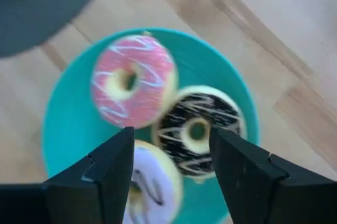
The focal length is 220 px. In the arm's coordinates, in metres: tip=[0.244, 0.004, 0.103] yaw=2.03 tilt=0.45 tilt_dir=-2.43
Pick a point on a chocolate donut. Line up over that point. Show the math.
Chocolate donut: pixel (199, 133)
Going straight down, the gripper lands at: (178, 130)
Error right in the image ≈ 0.018 m
Error up in the image ≈ -0.002 m
Image right, in the arm's axes = (cos(yaw), sin(yaw)) = (cos(2.03), sin(2.03)) = (-0.443, 0.896)
Image up, in the arm's axes = (-sin(yaw), cos(yaw)) = (-0.896, -0.443)
Move = error right × image right + error up × image up = 0.018 × (-0.443, 0.896) + (-0.002) × (-0.896, -0.443) = (-0.006, 0.017) m
Target = tip + move = (0.244, 0.004) + (-0.006, 0.017) = (0.238, 0.021) m
Distance to move = √((-0.006)² + 0.017²) = 0.018 m
Lined up to begin with (within 0.02 m)? 0.018 < 0.02, so yes
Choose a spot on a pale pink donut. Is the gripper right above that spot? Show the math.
Pale pink donut: pixel (151, 184)
Going straight down, the gripper lands at: (178, 130)
Error right in the image ≈ -0.021 m
Error up in the image ≈ -0.041 m
Image right, in the arm's axes = (cos(yaw), sin(yaw)) = (cos(2.03), sin(2.03)) = (-0.443, 0.896)
Image up, in the arm's axes = (-sin(yaw), cos(yaw)) = (-0.896, -0.443)
Move = error right × image right + error up × image up = -0.021 × (-0.443, 0.896) + (-0.041) × (-0.896, -0.443) = (0.046, -0.001) m
Target = tip + move = (0.244, 0.004) + (0.046, -0.001) = (0.290, 0.003) m
Distance to move = √(0.046² + (-0.001)²) = 0.046 m
Lined up (within 0.02 m)? 0.046 ≥ 0.02, so no
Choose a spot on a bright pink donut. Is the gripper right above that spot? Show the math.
Bright pink donut: pixel (133, 81)
Going straight down, the gripper lands at: (178, 130)
Error right in the image ≈ -0.040 m
Error up in the image ≈ 0.042 m
Image right, in the arm's axes = (cos(yaw), sin(yaw)) = (cos(2.03), sin(2.03)) = (-0.443, 0.896)
Image up, in the arm's axes = (-sin(yaw), cos(yaw)) = (-0.896, -0.443)
Move = error right × image right + error up × image up = -0.040 × (-0.443, 0.896) + 0.042 × (-0.896, -0.443) = (-0.020, -0.054) m
Target = tip + move = (0.244, 0.004) + (-0.020, -0.054) = (0.224, -0.050) m
Distance to move = √((-0.020)² + (-0.054)²) = 0.058 m
Lined up (within 0.02 m)? 0.058 ≥ 0.02, so no
